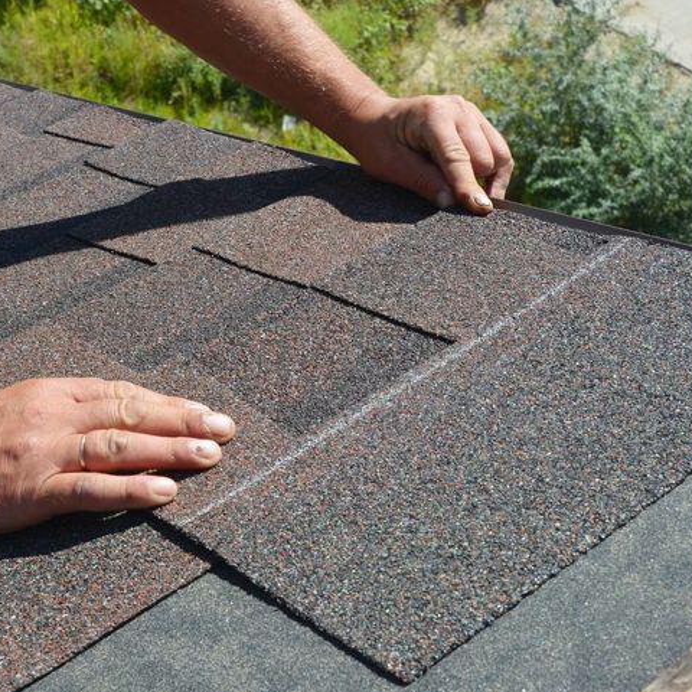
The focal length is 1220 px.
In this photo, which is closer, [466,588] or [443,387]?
[466,588]

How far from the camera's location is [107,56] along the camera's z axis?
24.7 feet

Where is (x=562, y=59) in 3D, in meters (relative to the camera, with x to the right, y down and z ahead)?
(1.18, -1.55, 6.66)

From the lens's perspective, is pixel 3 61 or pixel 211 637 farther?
pixel 3 61

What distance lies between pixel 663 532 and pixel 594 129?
5110mm

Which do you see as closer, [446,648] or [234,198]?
[446,648]

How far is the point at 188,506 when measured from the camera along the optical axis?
1.72 metres

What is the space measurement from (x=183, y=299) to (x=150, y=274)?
17 centimetres

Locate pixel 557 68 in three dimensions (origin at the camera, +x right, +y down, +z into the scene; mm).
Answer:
(1134, -1488, 6591)

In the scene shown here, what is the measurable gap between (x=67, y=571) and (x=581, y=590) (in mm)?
691

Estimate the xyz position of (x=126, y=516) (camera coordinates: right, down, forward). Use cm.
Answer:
(-31, 24, 174)

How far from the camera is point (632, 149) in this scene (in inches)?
235

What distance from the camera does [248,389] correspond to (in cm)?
203

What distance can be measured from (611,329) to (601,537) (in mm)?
526

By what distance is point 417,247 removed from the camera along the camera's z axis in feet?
8.01

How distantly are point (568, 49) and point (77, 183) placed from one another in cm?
410

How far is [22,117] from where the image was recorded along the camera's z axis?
12.7 ft

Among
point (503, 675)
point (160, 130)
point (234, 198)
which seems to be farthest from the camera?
point (160, 130)

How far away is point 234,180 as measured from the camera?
2965mm

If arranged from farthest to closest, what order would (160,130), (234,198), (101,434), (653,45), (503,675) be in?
1. (653,45)
2. (160,130)
3. (234,198)
4. (101,434)
5. (503,675)

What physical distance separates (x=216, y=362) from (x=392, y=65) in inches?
227

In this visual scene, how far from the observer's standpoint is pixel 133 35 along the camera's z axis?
756cm

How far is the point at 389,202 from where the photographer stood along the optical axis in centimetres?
271
